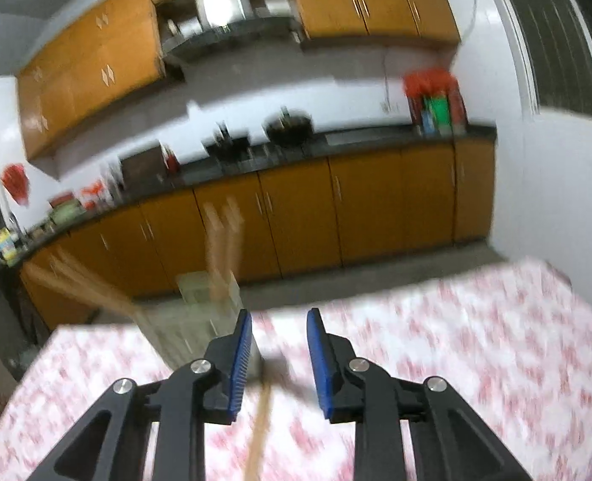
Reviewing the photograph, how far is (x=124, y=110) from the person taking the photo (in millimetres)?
1613

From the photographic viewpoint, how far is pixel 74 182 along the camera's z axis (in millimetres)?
1795

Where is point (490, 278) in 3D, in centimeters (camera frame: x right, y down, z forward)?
(39.5, 7.0, 41.4)

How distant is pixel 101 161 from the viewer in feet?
5.764

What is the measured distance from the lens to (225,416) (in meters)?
0.058

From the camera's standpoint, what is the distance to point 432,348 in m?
0.314

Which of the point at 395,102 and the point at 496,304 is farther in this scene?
the point at 395,102

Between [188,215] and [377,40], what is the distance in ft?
5.694

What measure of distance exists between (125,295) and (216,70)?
1.834 meters

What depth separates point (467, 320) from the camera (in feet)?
1.118

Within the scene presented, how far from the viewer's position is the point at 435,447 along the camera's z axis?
40mm

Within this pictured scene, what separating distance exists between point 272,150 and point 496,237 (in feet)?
5.499

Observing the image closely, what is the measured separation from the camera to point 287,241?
4.986 ft

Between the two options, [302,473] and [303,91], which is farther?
[303,91]

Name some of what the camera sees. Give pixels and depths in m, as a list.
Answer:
- utensil holder (196, 316): 0.253 m
- loose stick (257, 439): 0.235 m

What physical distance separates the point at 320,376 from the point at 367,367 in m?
0.015

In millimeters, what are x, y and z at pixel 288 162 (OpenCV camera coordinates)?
(-37, -413, 1329)
